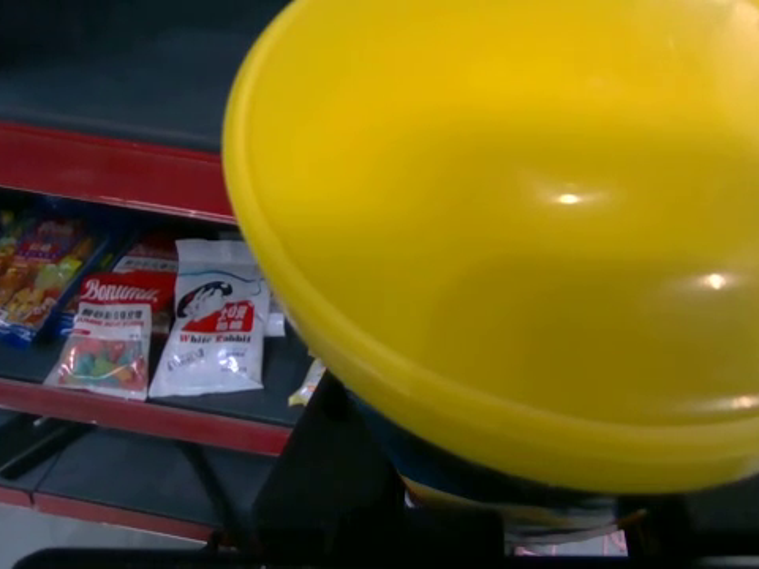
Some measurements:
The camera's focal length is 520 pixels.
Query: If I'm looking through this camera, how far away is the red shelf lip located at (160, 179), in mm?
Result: It's 308 mm away.
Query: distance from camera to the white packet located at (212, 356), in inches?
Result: I'd estimate 25.5 in.
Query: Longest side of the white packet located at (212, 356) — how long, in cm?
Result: My estimate is 20.5 cm.
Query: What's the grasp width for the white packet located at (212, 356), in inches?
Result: The white packet located at (212, 356): about 4.4 in.
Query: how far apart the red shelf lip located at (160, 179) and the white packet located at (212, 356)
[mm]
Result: Around 394 mm, point to point.
